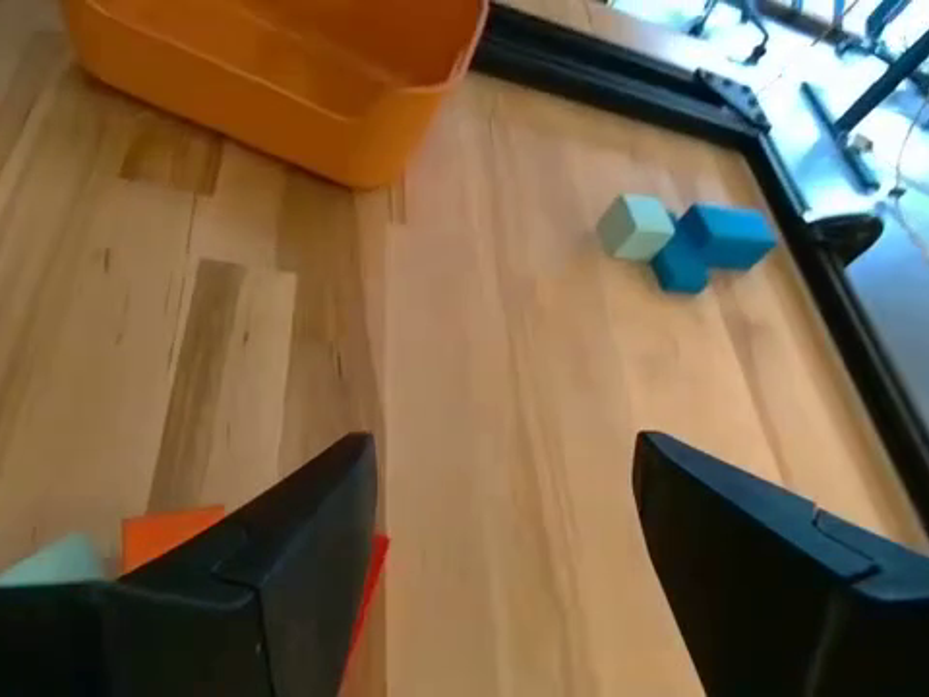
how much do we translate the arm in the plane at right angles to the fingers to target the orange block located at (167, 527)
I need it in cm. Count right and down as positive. -10.0, 6.4
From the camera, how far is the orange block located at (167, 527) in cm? 19.5
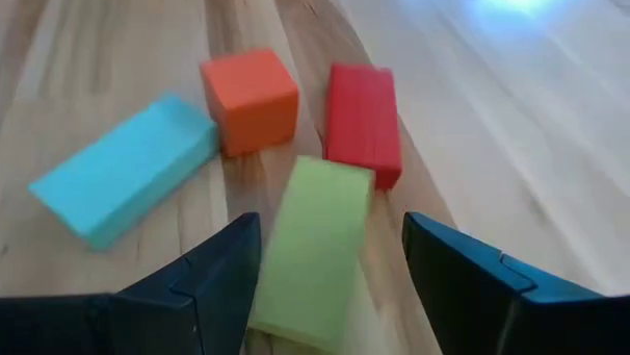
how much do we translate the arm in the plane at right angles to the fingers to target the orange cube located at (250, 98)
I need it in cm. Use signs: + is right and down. -3.0, -3.6
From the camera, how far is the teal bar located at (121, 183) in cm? 11.5
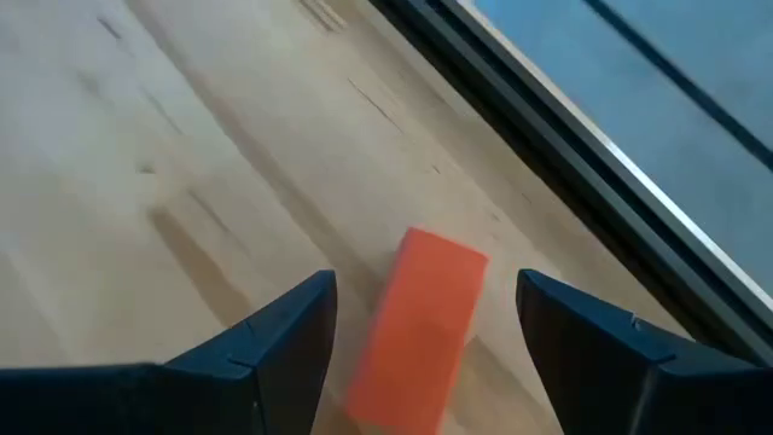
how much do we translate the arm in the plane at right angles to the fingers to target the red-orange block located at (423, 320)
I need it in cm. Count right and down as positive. -0.2, 1.6
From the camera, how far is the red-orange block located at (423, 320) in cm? 12.0
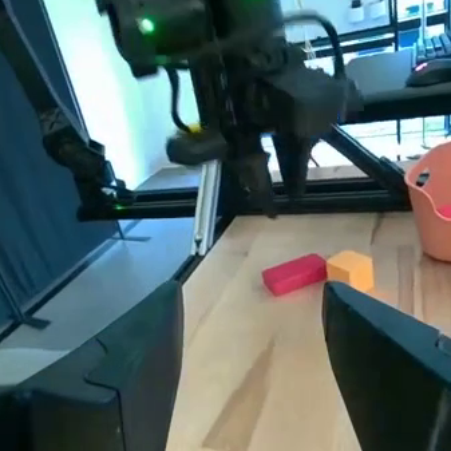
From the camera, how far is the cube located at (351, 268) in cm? 37.7
